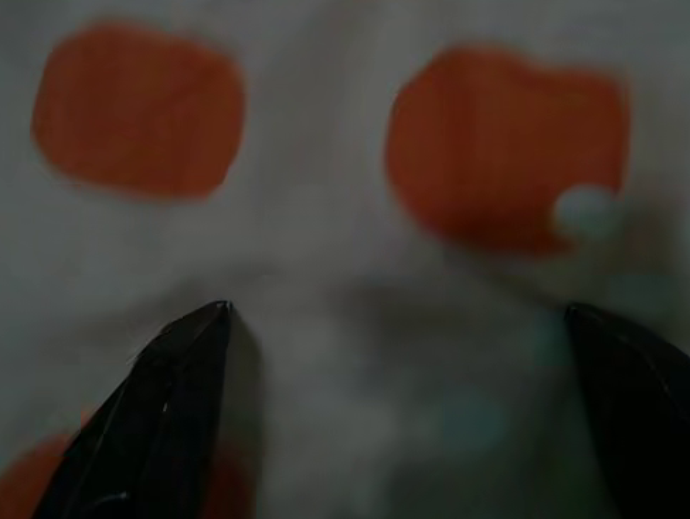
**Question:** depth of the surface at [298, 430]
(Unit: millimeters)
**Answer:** I'd estimate 106 mm.

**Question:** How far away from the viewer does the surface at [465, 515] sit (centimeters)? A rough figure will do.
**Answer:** It's 10 cm away.

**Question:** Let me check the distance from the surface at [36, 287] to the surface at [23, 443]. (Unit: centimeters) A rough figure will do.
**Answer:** 3 cm or so.

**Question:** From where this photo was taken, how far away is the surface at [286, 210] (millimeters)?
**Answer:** Close to 112 mm.

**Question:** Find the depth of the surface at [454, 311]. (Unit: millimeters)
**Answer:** I'd estimate 108 mm.

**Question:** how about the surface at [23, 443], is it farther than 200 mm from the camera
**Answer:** Nope.

